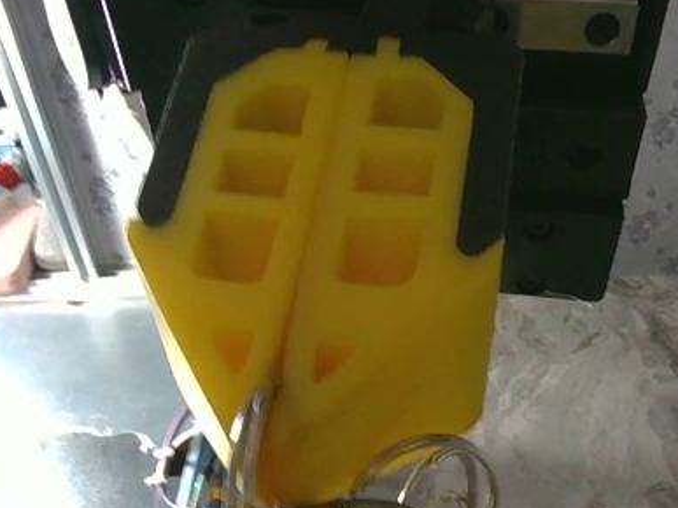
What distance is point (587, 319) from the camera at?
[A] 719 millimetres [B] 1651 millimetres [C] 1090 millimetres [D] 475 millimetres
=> A
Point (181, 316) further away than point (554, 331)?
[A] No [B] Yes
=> A
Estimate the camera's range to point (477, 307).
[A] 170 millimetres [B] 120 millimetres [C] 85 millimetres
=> C
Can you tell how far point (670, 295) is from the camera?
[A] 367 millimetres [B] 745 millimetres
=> B
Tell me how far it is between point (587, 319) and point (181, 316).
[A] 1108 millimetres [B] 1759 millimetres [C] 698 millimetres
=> C
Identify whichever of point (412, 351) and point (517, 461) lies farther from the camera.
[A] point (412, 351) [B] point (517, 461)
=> B
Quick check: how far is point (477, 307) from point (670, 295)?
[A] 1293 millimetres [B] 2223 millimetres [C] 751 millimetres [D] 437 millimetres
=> C
